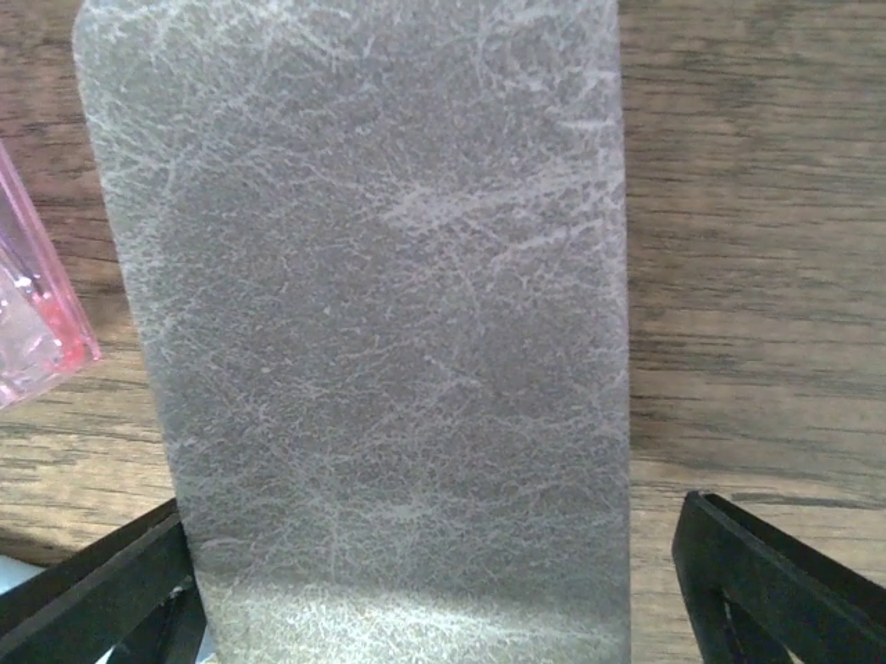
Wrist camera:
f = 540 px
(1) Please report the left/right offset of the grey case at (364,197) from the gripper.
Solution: From here, 0.011 metres to the left.
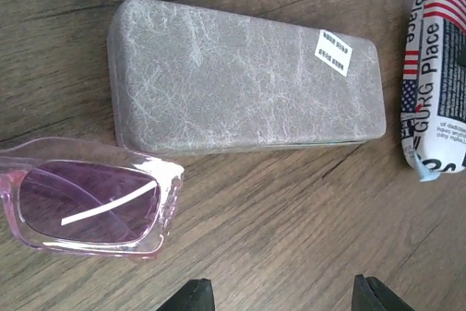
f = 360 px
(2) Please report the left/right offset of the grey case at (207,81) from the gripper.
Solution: From here, 0.035 metres to the left.
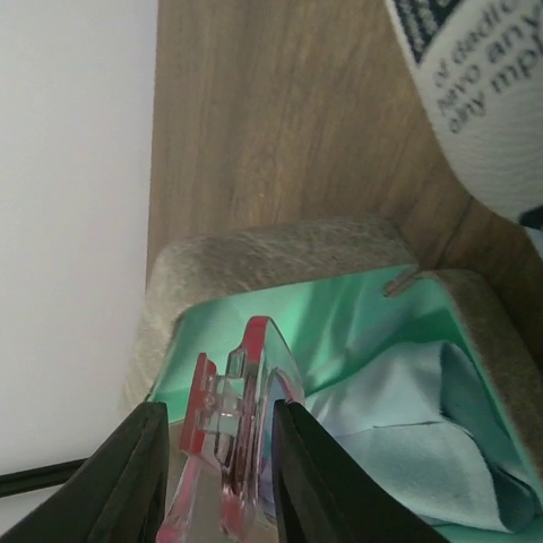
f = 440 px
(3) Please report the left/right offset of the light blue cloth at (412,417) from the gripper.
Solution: From here, 0.058 metres to the right.
